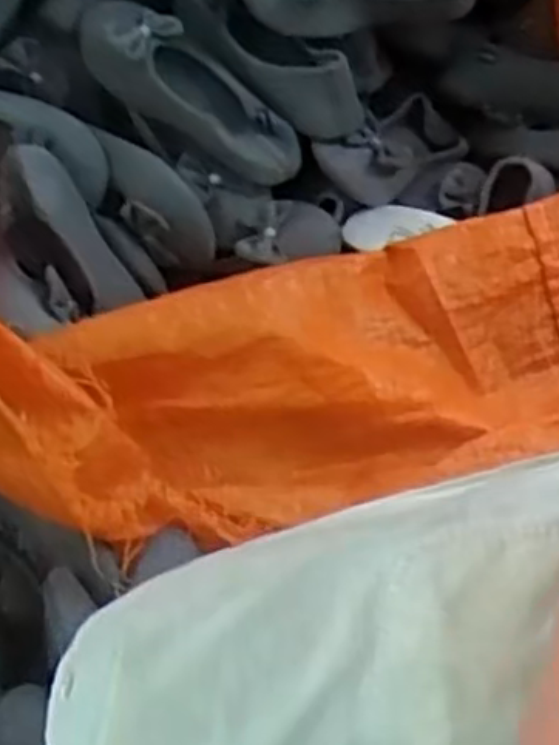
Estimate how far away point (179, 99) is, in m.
0.92
